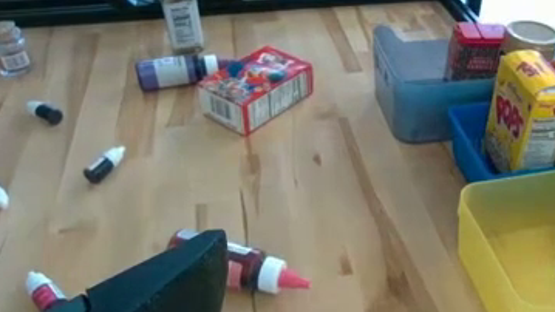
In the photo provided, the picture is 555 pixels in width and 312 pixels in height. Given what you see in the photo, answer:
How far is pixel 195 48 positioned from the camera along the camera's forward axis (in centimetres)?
71.9

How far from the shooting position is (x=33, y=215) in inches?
19.81

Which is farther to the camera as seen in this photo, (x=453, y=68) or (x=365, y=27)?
(x=365, y=27)

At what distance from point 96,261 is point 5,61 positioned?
35.4 cm

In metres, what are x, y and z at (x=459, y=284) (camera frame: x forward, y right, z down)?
(0.403, 0.153, 0.109)

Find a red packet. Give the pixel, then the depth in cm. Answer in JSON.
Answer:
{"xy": [473, 50], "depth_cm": 56.0}

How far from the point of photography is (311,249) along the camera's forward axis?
0.45 metres

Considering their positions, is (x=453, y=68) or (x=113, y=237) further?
(x=453, y=68)

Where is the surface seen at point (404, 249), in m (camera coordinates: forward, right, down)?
(0.437, 0.114, 0.084)

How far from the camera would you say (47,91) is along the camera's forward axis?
2.165 feet

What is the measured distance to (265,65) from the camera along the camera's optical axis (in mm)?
615

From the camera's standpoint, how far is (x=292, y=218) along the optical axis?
47.7 centimetres

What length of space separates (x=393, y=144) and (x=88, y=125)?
34.3 centimetres

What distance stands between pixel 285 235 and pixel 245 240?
1.42 inches

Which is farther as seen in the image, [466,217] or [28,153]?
[28,153]

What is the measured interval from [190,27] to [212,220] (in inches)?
12.66

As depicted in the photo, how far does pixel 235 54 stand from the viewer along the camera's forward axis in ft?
2.34

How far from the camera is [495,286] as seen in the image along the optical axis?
350 millimetres
